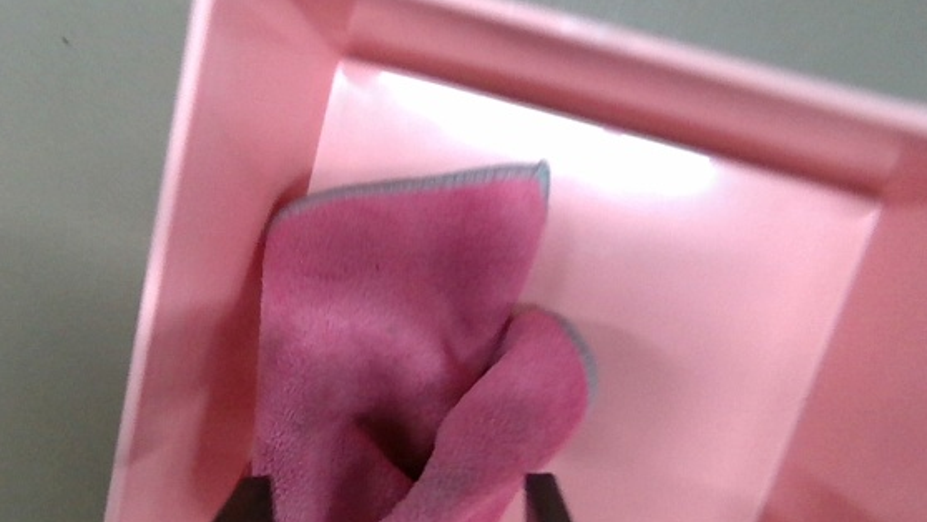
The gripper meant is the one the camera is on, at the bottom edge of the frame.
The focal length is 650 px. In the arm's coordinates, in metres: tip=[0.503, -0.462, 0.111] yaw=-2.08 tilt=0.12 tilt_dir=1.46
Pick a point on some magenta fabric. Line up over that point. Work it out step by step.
Magenta fabric: pixel (417, 391)
Going straight down, the gripper lands at: (435, 387)
Error right in the picture ≈ -0.007 m
Error up in the picture ≈ -0.002 m
Picture right, in the arm's axes = (cos(yaw), sin(yaw)) = (cos(-2.08), sin(-2.08)) = (-0.487, -0.873)
Picture up, in the arm's axes = (-sin(yaw), cos(yaw)) = (0.873, -0.487)
Move = error right * picture right + error up * picture up = -0.007 * (-0.487, -0.873) + (-0.002) * (0.873, -0.487) = (0.002, 0.007) m
Goal = tip + move = (0.503, -0.462) + (0.002, 0.007) = (0.505, -0.455) m
Length of the move = sqrt(0.002^2 + 0.007^2) = 0.007 m
Lined up before the move (within 0.02 m)? 0.007 < 0.02, so yes
